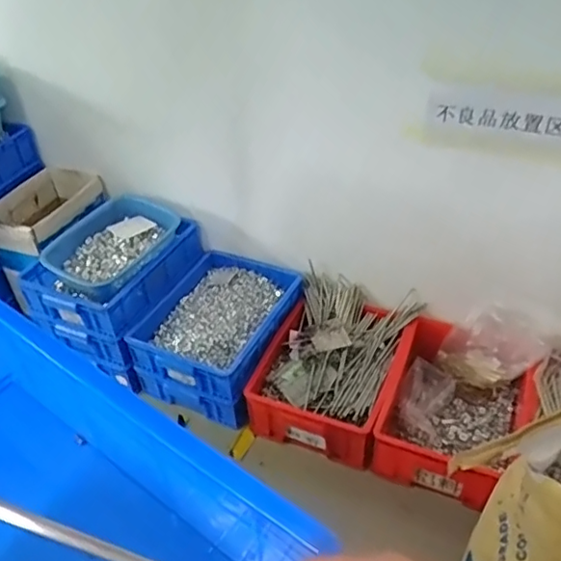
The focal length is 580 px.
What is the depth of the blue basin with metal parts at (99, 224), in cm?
159.5
